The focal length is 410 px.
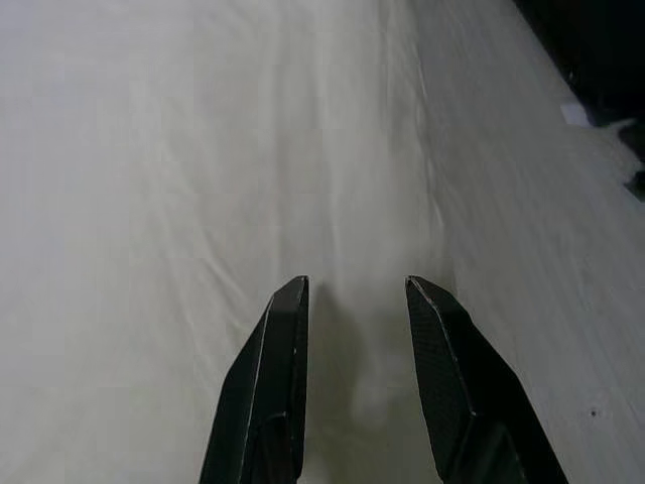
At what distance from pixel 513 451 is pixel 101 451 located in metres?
0.10

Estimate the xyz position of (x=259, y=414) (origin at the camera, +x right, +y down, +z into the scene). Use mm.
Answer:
(-11, 30, 68)

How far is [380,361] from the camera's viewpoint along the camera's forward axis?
120 millimetres

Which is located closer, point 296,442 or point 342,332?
point 296,442

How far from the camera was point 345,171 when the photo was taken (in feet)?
0.45

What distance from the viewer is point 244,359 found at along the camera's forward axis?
0.08m

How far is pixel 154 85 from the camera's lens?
14.4cm

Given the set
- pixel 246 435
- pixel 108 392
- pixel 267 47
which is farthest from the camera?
pixel 267 47

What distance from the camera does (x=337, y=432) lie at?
4.51 inches

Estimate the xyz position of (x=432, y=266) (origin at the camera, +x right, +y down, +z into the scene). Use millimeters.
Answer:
(36, 10, 133)

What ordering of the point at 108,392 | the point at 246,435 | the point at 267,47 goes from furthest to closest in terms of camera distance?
the point at 267,47 > the point at 108,392 > the point at 246,435

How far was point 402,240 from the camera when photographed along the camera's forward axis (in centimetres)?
13.1

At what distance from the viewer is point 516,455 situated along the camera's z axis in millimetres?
61

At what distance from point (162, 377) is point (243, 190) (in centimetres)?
6.0

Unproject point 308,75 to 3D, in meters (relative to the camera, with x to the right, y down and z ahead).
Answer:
(-0.005, -0.059, 0.150)

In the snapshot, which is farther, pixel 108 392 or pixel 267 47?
pixel 267 47

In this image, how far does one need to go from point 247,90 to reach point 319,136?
0.102 ft

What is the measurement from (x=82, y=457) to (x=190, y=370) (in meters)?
0.03

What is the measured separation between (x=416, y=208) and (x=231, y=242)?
62mm

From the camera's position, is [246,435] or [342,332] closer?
[246,435]

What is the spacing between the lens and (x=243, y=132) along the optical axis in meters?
0.14

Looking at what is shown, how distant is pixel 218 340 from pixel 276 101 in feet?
0.27

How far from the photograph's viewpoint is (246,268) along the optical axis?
12.4 cm
